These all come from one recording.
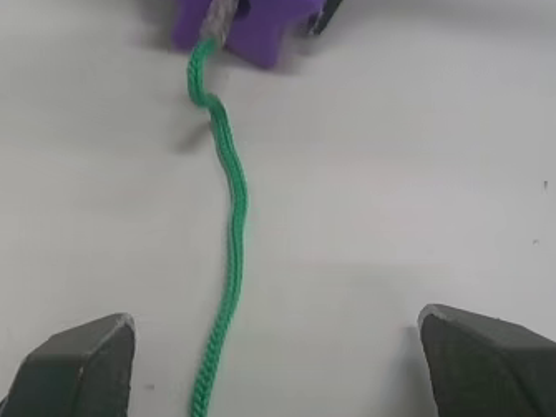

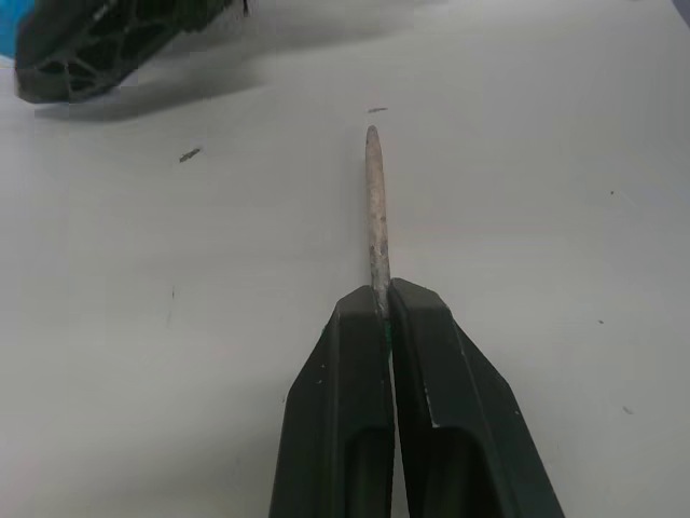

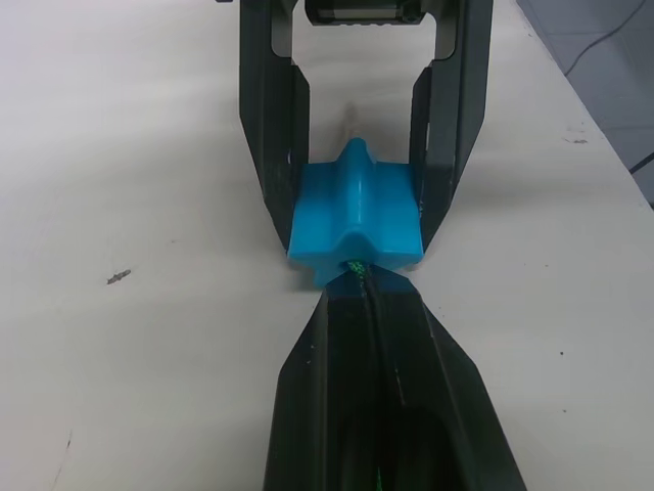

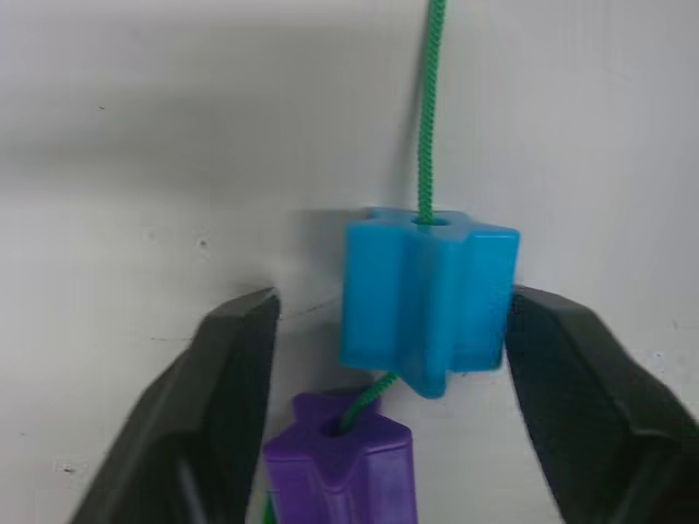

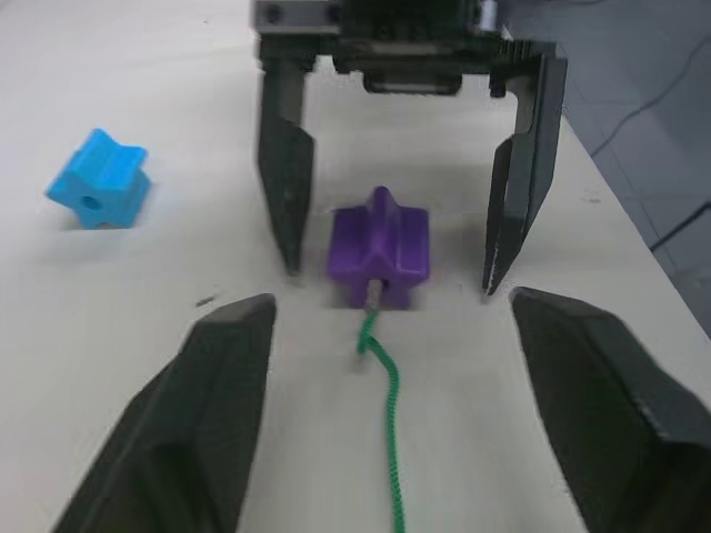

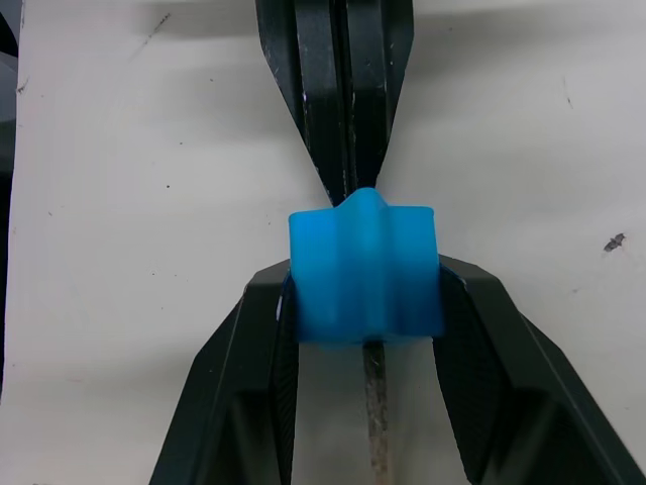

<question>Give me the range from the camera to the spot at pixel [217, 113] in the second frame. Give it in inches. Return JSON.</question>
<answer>{"value_in": 5.4}</answer>
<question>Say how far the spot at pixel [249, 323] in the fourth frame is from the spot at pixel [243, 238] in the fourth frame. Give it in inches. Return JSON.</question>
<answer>{"value_in": 1.1}</answer>
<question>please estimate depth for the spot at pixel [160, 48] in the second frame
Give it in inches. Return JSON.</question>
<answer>{"value_in": 5.2}</answer>
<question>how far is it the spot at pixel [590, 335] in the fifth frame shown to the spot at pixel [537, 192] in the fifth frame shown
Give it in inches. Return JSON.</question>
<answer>{"value_in": 2.9}</answer>
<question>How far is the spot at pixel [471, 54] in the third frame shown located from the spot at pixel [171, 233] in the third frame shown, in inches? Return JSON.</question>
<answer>{"value_in": 3.9}</answer>
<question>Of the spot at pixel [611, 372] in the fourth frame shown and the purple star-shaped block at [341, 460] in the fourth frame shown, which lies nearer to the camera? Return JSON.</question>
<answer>{"value": "spot at pixel [611, 372] in the fourth frame shown"}</answer>
